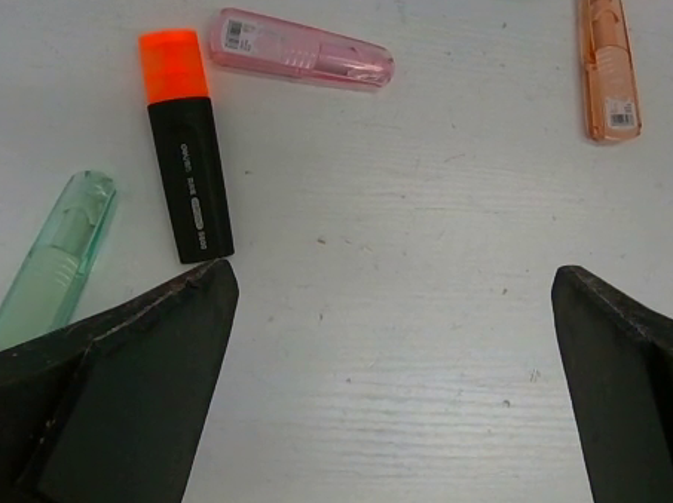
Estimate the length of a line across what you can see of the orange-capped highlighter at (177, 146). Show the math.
Actual size ≈ 2.7 cm
Endpoints: (155, 150), (216, 140)
Apparent size = √((216 - 155)² + (150 - 140)²) = 62 px
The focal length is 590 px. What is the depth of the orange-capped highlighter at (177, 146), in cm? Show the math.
Depth = focal length · actual size / apparent size = 590 · 2.7 / 62 = 25.7 cm
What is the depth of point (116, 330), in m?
0.097
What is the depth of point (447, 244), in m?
0.290
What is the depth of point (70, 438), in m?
0.081
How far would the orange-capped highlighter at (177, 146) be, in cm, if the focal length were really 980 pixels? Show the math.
Depth = focal length · actual size / apparent size = 980 · 2.7 / 62 = 42.7 cm
